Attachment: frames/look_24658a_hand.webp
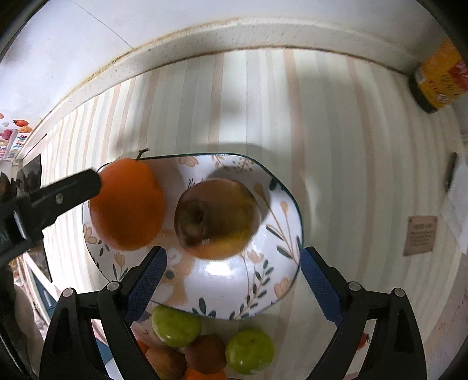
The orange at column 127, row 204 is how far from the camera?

12.3 cm

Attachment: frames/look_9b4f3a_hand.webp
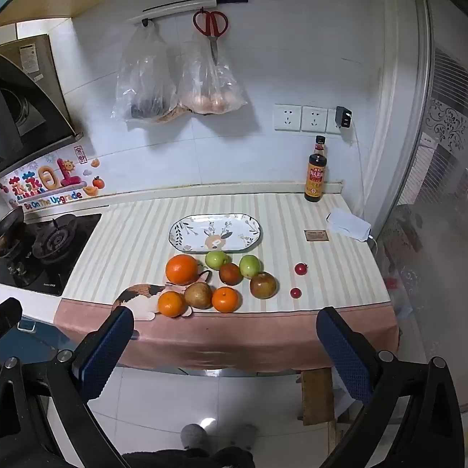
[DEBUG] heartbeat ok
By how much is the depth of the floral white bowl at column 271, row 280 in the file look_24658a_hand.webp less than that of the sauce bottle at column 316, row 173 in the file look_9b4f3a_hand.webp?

53.8 cm

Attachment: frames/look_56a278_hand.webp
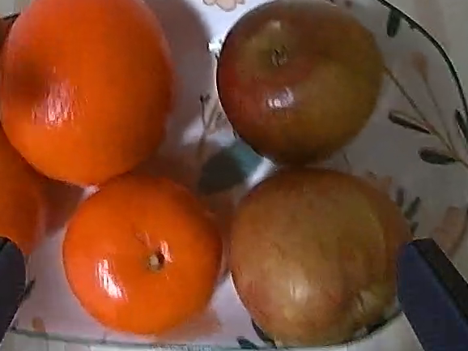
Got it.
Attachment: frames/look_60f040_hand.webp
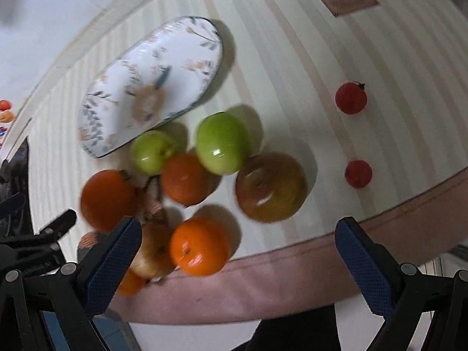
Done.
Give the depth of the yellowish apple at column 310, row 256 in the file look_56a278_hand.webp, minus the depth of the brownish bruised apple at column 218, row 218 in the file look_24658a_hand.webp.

3.6 cm

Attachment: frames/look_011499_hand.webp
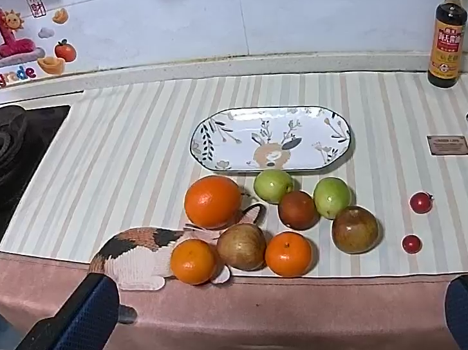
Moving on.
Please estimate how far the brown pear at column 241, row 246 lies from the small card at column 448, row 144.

41.6 cm

